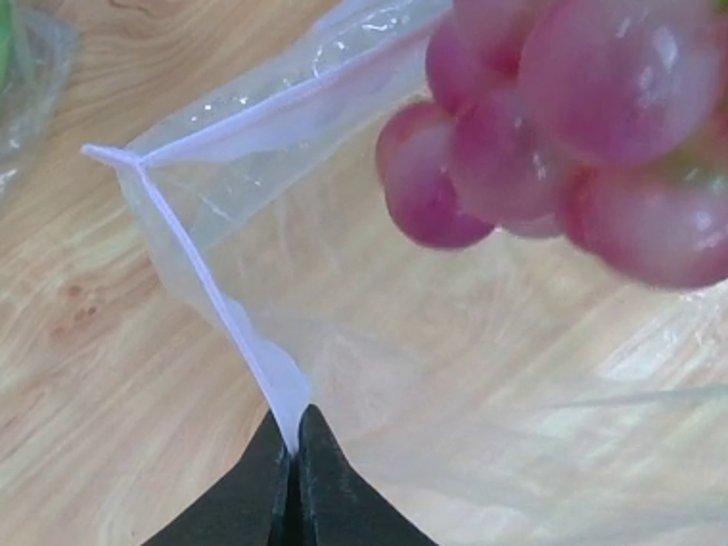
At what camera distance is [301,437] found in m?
0.122

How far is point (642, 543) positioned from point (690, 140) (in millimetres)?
312

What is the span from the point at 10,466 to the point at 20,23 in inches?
7.45

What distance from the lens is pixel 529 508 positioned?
334 mm

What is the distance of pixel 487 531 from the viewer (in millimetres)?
330

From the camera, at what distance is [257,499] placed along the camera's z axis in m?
0.093

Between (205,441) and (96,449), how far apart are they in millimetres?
47

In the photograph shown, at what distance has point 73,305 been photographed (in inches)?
12.29

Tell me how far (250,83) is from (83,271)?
0.359 feet

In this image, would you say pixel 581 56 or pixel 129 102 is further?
pixel 129 102

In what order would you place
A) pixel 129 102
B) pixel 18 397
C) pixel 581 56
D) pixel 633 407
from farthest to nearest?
pixel 633 407 > pixel 129 102 > pixel 18 397 > pixel 581 56

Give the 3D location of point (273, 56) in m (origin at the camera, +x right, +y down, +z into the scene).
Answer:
(-0.041, -0.096, 0.337)

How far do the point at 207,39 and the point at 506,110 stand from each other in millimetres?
277

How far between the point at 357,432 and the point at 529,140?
0.260 m

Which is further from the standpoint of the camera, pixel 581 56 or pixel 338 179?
pixel 338 179

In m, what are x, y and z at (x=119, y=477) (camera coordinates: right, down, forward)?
(-0.105, 0.088, 0.308)

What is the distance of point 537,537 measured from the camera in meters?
0.333

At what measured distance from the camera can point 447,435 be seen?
0.332m

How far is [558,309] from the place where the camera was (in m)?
0.345

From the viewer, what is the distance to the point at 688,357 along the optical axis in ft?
1.156

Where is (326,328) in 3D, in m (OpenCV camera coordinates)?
(-0.017, 0.025, 0.328)

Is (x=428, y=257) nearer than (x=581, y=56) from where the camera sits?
No

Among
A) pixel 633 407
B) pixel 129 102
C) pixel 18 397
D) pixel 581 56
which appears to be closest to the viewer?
pixel 581 56
